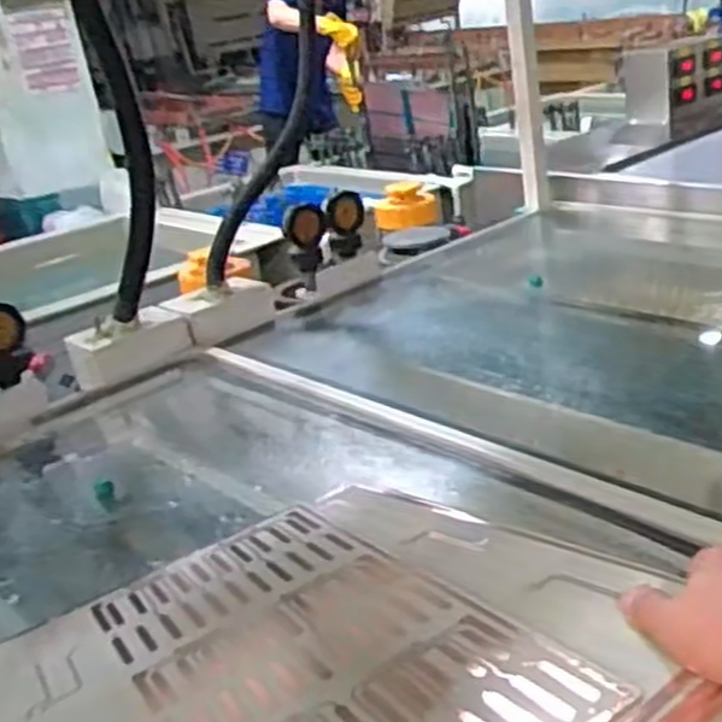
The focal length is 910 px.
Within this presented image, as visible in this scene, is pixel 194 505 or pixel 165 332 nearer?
pixel 194 505

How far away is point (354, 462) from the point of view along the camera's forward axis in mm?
1034

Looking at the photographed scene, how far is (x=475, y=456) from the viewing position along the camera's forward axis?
3.318 ft

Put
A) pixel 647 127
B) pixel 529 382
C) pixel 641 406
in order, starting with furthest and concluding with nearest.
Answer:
pixel 647 127, pixel 529 382, pixel 641 406

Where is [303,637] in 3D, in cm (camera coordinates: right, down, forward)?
(-3.9, 19.5, 65.6)

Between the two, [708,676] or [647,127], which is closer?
[708,676]

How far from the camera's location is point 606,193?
1937mm

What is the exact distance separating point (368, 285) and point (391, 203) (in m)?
0.464

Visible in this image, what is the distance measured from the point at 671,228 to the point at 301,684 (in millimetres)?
1545

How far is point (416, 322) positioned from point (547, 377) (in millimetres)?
295

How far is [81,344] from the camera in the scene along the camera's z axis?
4.510 feet

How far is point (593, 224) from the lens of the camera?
1972 millimetres

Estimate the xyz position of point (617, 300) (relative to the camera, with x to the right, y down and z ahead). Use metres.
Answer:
(0.487, -0.114, 1.683)

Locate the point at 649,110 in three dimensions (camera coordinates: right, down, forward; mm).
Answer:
(777, -677, 2384)

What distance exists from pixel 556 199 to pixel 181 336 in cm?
93.2

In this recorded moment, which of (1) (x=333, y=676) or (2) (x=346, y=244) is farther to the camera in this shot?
(2) (x=346, y=244)

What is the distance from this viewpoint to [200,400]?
1.443 m

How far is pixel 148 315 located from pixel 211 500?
0.527 meters

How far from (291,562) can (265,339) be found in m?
0.754

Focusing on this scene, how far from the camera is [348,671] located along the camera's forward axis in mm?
591

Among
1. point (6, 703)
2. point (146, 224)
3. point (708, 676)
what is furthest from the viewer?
point (146, 224)

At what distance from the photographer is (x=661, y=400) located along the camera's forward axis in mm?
1065

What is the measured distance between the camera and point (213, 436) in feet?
4.698
